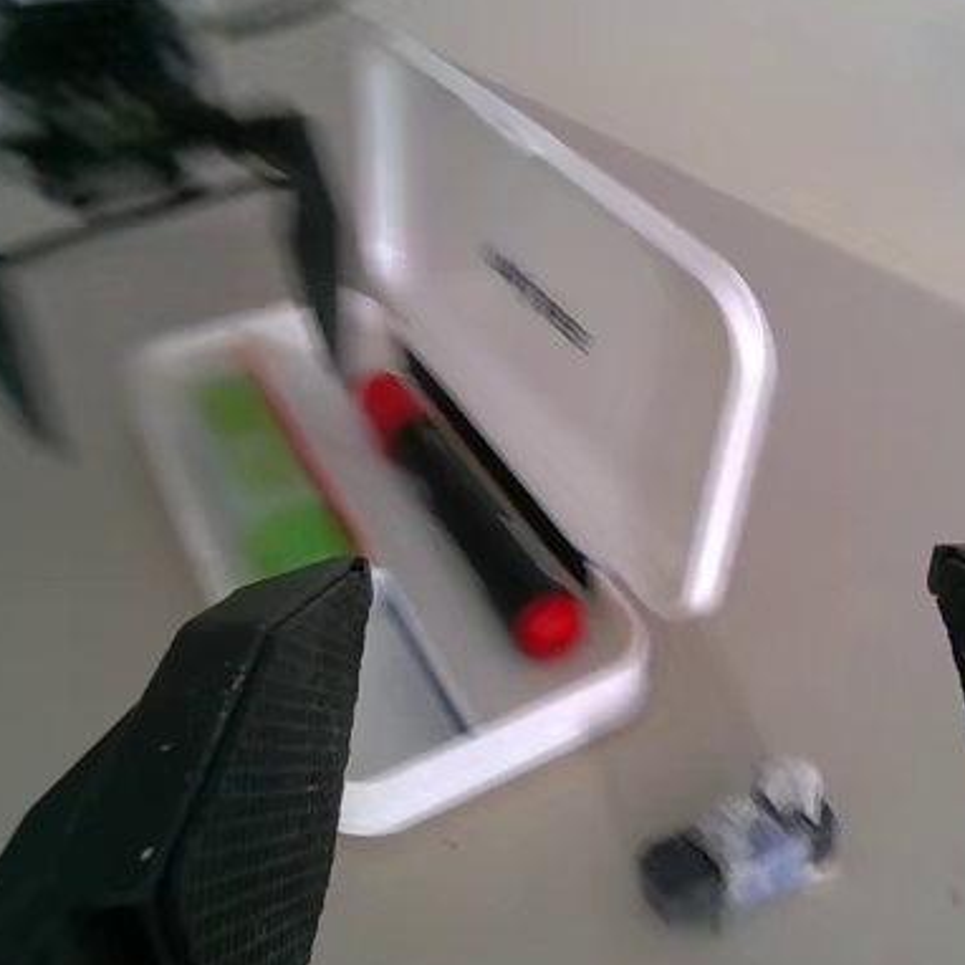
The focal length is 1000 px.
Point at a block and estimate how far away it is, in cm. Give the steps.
Location: (738, 855)
Endpoints: (657, 912), (827, 798)
Size in the image = √((827 - 657)² + (912 - 798)²) = 205 px
Real size ≈ 4.0 cm
Depth = focal length · real size / size in the image = 1000 · 4.0 / 205 = 19.5 cm
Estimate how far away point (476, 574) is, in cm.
26.8
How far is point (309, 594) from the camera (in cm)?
8.8
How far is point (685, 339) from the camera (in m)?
0.20
